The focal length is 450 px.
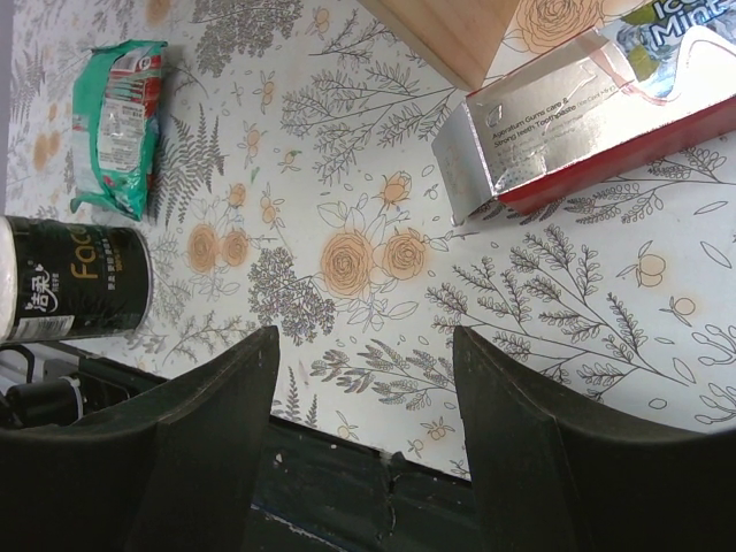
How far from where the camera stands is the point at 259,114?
1.073 feet

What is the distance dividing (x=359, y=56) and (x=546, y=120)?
0.147 m

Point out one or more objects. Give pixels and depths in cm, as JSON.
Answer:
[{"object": "red-and-white box", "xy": [587, 114], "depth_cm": 16.6}, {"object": "green bag", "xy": [116, 121], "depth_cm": 37.9}]

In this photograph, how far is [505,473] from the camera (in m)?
0.091

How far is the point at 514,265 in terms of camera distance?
220 mm

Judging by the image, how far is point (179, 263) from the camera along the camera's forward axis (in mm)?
381

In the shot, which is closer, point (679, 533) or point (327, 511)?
point (679, 533)

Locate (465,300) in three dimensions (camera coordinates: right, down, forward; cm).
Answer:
(5.0, 1.0, 23.4)

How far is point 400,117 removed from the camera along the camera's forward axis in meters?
0.258

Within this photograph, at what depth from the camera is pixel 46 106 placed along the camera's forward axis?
0.553 m

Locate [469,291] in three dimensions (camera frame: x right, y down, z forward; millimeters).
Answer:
(52, 5, 233)

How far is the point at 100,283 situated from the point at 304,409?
0.679 feet

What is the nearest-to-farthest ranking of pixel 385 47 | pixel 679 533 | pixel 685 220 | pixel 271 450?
pixel 679 533 < pixel 685 220 < pixel 385 47 < pixel 271 450

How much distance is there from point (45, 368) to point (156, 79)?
0.374 meters

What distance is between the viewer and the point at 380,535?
0.264 meters

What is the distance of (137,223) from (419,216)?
0.982 ft

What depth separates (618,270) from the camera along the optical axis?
7.65 inches

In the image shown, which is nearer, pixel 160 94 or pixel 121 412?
pixel 121 412
